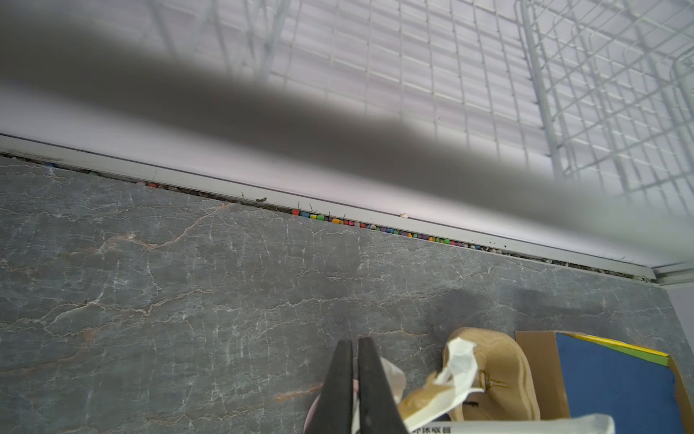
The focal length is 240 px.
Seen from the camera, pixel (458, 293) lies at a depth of 34.8 cm.
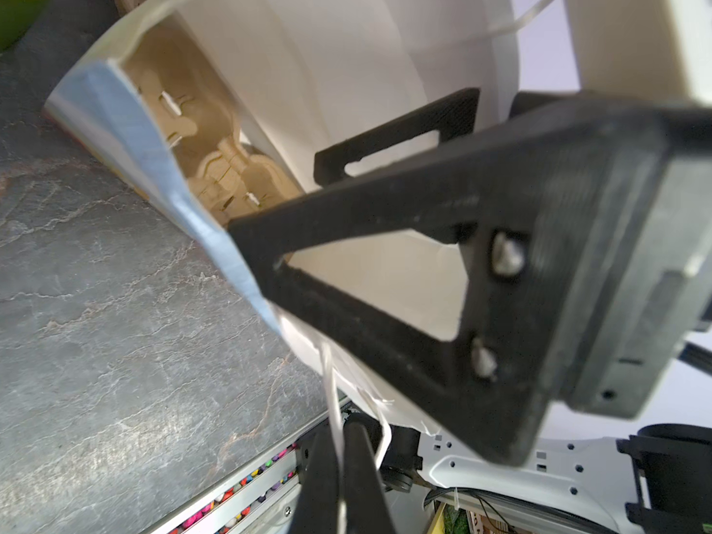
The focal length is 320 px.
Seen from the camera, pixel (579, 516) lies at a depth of 30.8 cm.
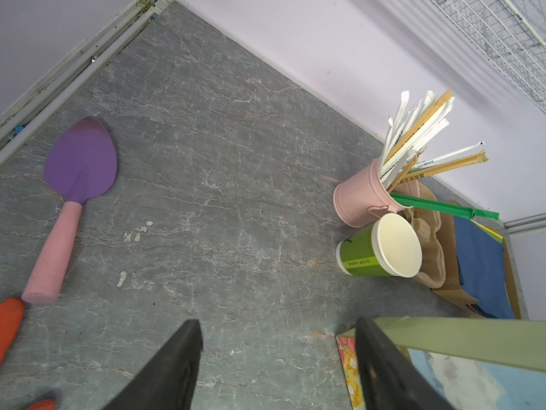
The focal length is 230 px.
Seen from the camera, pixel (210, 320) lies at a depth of 30.2 cm.
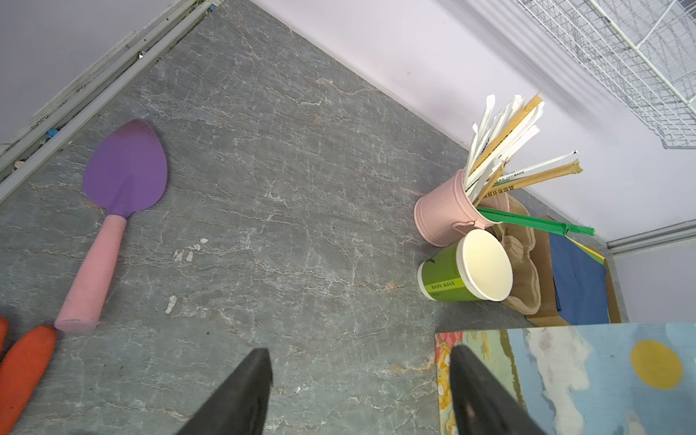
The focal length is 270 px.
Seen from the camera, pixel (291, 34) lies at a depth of 50.2 cm.
